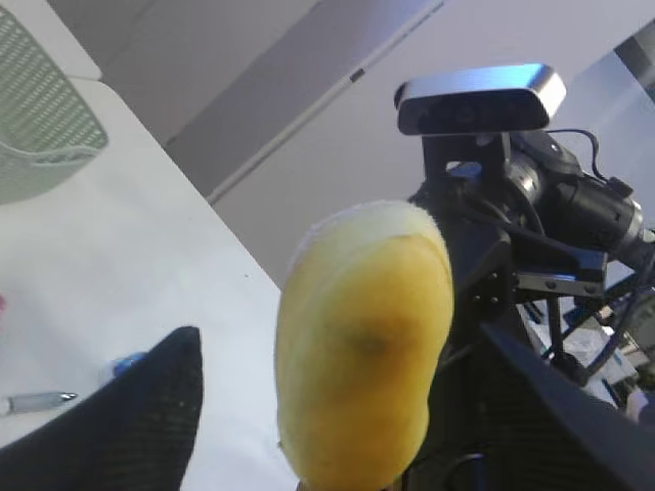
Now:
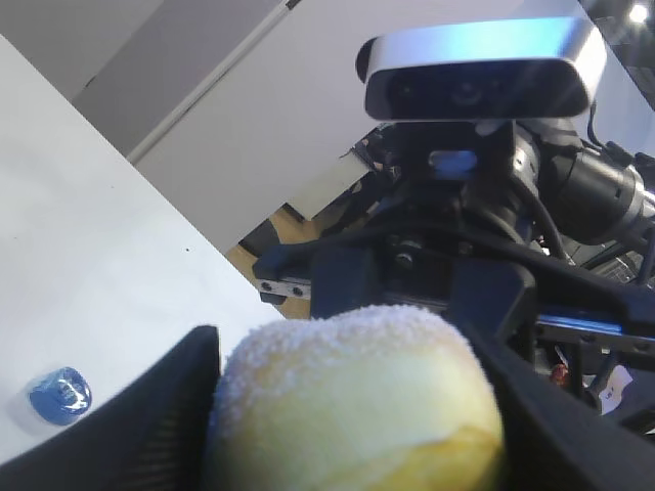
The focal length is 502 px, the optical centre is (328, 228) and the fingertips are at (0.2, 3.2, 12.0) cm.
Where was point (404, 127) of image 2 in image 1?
[429, 143]
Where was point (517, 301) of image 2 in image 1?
[494, 247]
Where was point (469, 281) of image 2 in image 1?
[468, 240]
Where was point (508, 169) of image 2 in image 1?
[502, 172]
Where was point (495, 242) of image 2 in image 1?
[491, 217]
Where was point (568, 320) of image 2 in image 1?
[538, 274]
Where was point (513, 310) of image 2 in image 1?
[490, 252]
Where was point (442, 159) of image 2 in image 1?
[457, 166]
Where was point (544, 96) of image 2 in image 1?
[518, 116]
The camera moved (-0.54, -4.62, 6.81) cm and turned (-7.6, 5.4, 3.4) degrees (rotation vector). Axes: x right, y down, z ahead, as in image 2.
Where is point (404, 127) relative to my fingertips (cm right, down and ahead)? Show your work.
In image 1: (429, 143)
Lens distortion: small
With the camera's turn undone = (429, 143) rotated by (7.6, -5.4, -3.4) degrees = (376, 70)
Shift in y = 70 - 127 = -57 px
Pixels from centre = 70 - 228 = -158 px
Depth = (focal length × move down - pixels from centre × move ahead) / shift = (502 × (-4.62) - (-158) × 6.81) / (-57) = (-2319.24 - (-1075.98)) / (-57) = -1243.26 / (-57) = 21.8 cm
Right of the camera = (x - centre x) × depth / focal length = (404 - 328) × 21.8 / 502 = 3.3 cm
Down from the camera = (y - centre y) × depth / focal length = (127 - 228) × 21.8 / 502 = -4.4 cm
Offset = (right, down, depth) - fingertips = (3.3, -4.4, 21.8) - (0.2, 3.2, 12.0) = (3.1, -7.6, 9.8) cm
Between the fingers? no
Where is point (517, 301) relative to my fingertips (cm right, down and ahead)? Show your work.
In image 1: (494, 247)
Lens distortion: small
With the camera's turn undone = (494, 247) rotated by (7.6, -5.4, -3.4) degrees = (442, 172)
Shift in y = 172 - 301 = -129 px
Pixels from centre = 172 - 228 = -56 px
Depth = (focal length × move down - pixels from centre × move ahead) / shift = (502 × (-4.62) - (-56) × 6.81) / (-129) = (-2319.24 - (-381.36)) / (-129) = -1937.88 / (-129) = 15.0 cm
Right of the camera = (x - centre x) × depth / focal length = (517 - 328) × 15.0 / 502 = 5.6 cm
Down from the camera = (y - centre y) × depth / focal length = (301 - 228) × 15.0 / 502 = 2.2 cm
Offset = (right, down, depth) - fingertips = (5.6, 2.2, 15.0) - (0.2, 3.2, 12.0) = (5.4, -1.0, 3.0) cm
Between the fingers? no
